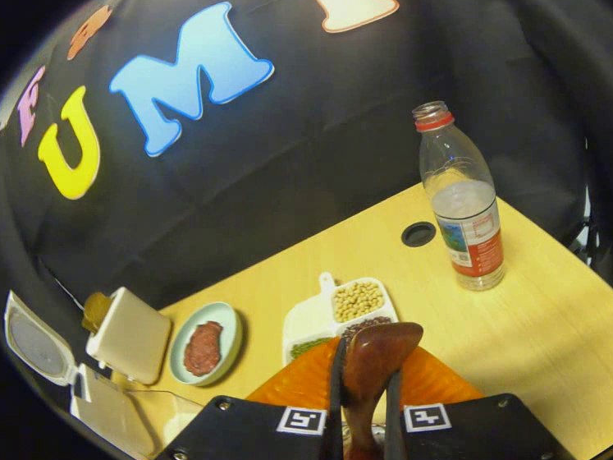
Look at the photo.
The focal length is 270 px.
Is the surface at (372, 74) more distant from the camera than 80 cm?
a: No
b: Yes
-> a
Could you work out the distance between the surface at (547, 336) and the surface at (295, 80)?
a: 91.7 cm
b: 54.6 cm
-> b
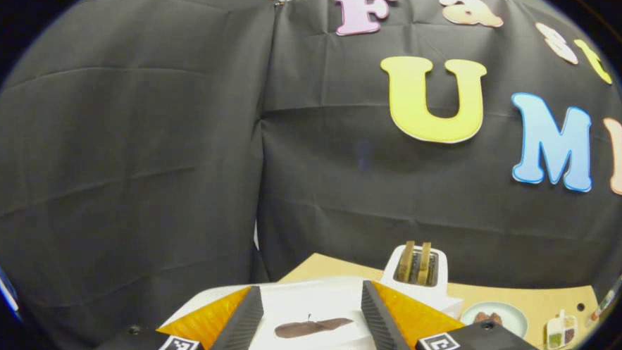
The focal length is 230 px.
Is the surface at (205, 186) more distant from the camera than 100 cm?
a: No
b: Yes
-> a
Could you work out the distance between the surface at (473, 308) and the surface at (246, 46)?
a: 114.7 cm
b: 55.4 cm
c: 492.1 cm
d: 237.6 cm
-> a
